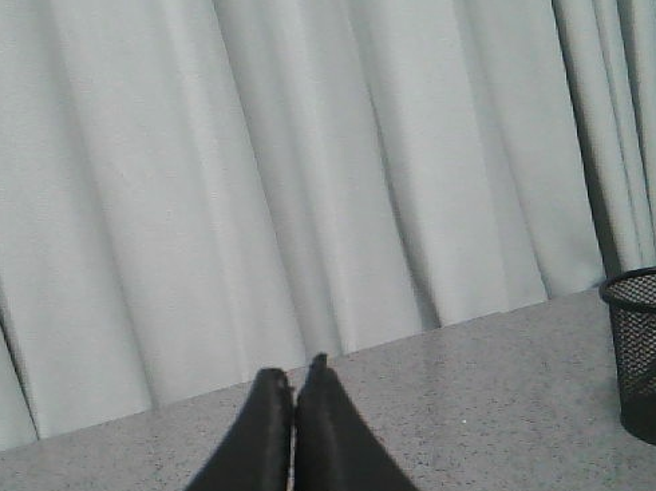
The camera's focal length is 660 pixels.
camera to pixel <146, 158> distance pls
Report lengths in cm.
about 61.2 cm

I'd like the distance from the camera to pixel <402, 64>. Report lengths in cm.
about 66.7 cm

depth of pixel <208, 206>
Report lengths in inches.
about 24.0 in

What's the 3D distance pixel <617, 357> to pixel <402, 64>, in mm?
about 349 mm

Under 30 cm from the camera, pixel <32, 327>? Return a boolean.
false

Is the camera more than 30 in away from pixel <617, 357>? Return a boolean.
false

